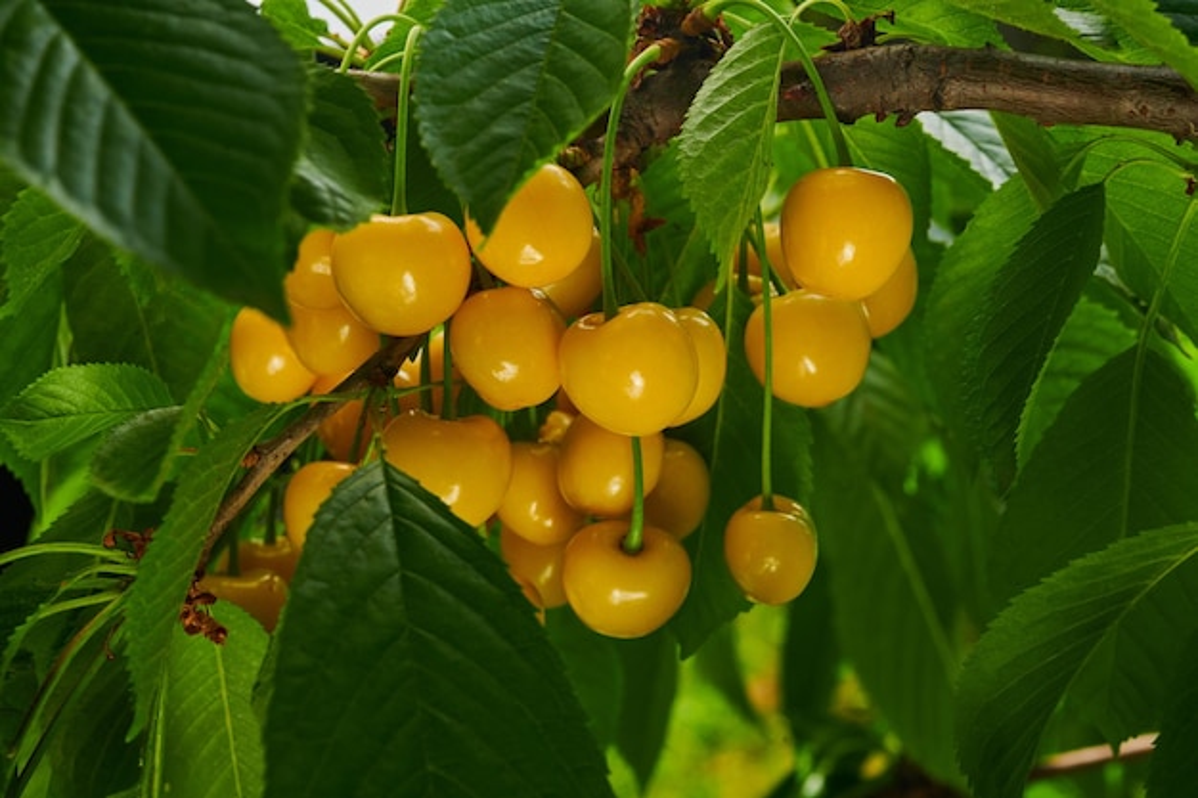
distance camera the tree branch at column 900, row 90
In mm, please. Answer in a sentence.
The photo places the tree branch at column 900, row 90 at a depth of 361mm.

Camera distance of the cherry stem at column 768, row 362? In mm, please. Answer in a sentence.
The distance from the camera to the cherry stem at column 768, row 362 comes out to 378mm.

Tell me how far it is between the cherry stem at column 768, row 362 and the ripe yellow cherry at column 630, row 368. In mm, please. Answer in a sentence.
From the cherry stem at column 768, row 362 to the ripe yellow cherry at column 630, row 368 it is 46mm.

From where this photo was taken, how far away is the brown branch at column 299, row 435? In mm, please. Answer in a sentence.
Seen from the camera, the brown branch at column 299, row 435 lies at a depth of 368mm.

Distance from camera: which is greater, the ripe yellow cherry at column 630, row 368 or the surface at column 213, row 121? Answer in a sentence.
When the ripe yellow cherry at column 630, row 368 and the surface at column 213, row 121 are compared by camera distance, the farther is the ripe yellow cherry at column 630, row 368.

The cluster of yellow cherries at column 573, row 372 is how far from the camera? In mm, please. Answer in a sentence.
In camera coordinates, the cluster of yellow cherries at column 573, row 372 has a depth of 348mm.

